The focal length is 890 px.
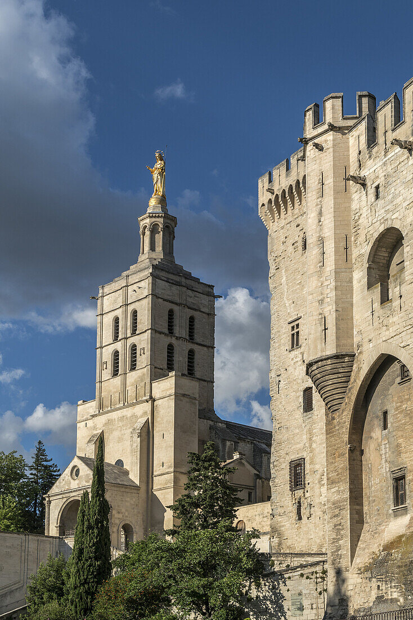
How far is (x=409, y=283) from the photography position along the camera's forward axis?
2639 cm

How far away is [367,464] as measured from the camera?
2806cm

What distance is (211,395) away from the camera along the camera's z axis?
70.2m

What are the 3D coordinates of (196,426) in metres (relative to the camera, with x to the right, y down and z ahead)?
(-0.69, 8.12, 62.12)

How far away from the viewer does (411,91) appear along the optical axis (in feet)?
91.0

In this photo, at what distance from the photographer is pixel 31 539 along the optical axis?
51.2 metres

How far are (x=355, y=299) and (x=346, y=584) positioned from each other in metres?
9.05

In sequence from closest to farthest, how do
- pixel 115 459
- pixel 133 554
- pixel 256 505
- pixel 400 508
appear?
pixel 400 508 < pixel 133 554 < pixel 256 505 < pixel 115 459

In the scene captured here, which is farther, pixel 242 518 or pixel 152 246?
pixel 152 246

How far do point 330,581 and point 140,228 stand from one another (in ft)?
162

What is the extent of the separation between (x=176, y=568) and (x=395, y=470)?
8.02 m

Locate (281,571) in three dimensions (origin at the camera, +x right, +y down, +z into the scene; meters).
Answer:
(2.56, 8.91, 30.45)

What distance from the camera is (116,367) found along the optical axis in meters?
69.1

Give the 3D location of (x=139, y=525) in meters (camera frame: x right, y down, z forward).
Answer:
(-4.41, 14.12, 58.56)

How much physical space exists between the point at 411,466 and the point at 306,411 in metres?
10.6

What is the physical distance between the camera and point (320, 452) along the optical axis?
34594 mm

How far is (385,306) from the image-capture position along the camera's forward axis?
27.8 metres

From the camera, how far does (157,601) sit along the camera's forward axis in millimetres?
30734

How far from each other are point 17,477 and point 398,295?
45.3 metres

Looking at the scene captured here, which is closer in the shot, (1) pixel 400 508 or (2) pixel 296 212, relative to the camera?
(1) pixel 400 508

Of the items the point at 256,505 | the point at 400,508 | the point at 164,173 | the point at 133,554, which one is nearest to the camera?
the point at 400,508

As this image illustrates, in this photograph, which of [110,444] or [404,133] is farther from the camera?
[110,444]

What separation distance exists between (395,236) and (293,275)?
10.7m
